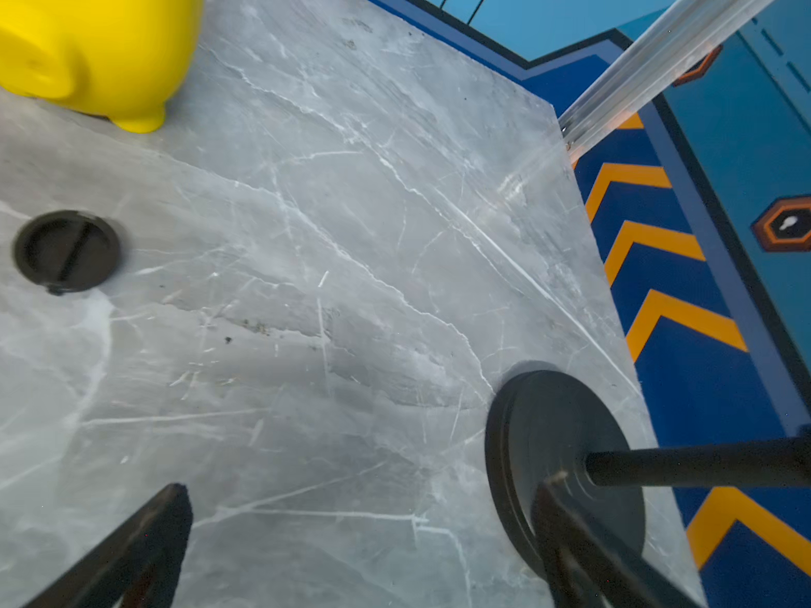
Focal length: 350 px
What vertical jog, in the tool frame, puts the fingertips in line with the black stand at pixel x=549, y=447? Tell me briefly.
The gripper should go 73 millimeters down.
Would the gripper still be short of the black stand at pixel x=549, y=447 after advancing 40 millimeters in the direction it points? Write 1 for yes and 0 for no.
1
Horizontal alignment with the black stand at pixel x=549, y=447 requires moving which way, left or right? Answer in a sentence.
Compared with the jaws, the black stand at pixel x=549, y=447 is off to the right.
